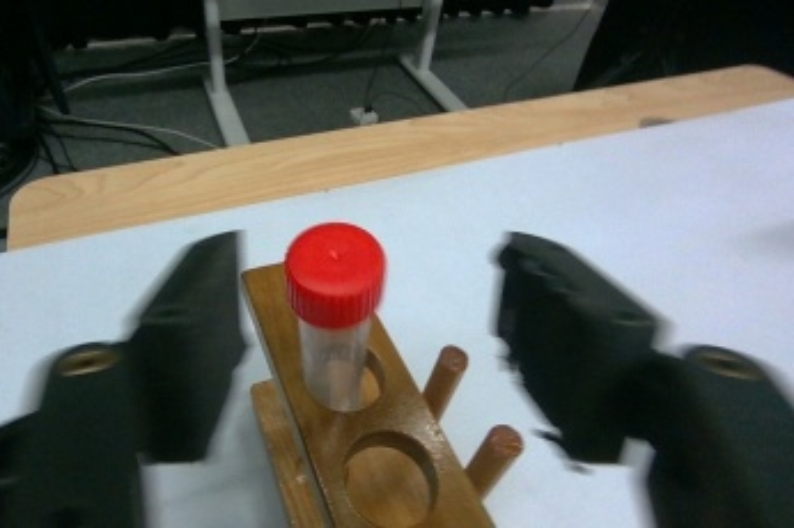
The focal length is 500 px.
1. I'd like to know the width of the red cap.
~0.019 meters
